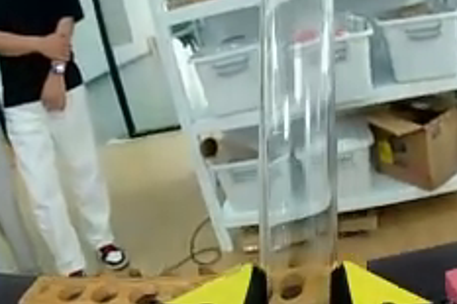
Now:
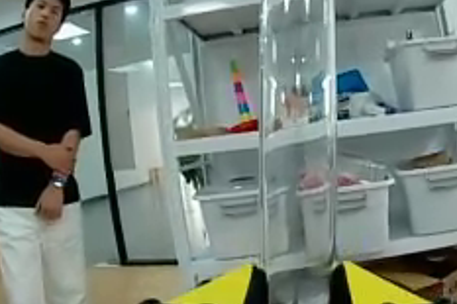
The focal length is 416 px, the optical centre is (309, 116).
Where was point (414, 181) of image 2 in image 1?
[394, 31]
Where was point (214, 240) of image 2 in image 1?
[212, 99]
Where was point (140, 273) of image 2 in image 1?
[148, 142]
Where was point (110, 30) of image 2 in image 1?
out of view
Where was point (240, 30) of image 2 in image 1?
out of view
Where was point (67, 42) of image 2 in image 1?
out of view
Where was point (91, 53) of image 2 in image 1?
out of view
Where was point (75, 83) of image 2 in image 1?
out of view
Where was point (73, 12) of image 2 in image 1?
out of view
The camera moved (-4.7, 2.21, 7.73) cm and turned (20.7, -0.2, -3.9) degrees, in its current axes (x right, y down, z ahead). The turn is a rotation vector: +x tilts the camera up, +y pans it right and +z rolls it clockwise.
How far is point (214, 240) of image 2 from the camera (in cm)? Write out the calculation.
In image 1: (212, 99)
Lens distortion: too large to triangulate
Depth by eye: about 132.1 cm
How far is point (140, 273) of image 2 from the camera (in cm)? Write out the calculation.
In image 1: (148, 142)
Lens distortion: too large to triangulate
Depth by eye: about 294.0 cm
